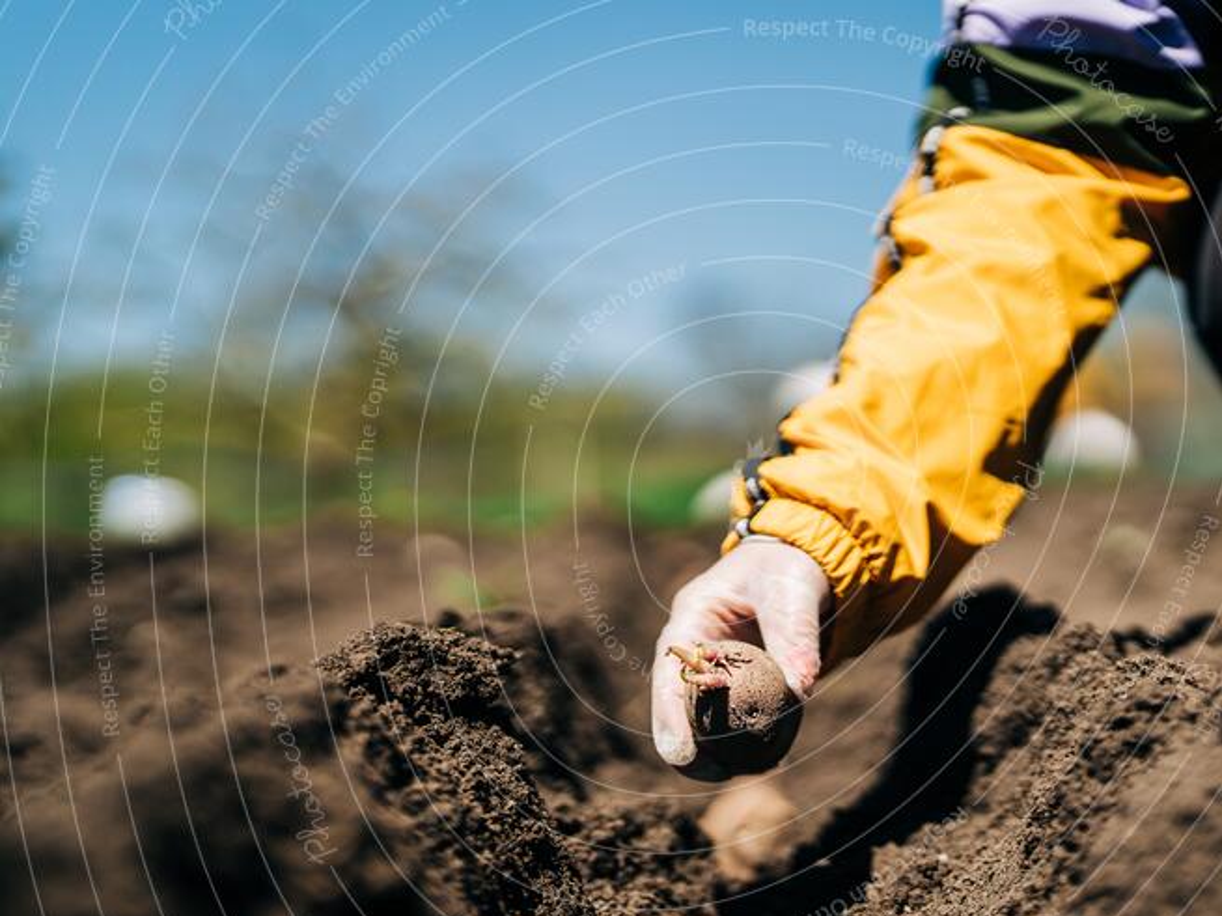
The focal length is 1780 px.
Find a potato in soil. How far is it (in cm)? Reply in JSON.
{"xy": [737, 707], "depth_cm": 83.0}
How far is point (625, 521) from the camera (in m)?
1.066
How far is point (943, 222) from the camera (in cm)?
92.4
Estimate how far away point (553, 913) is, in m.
0.925
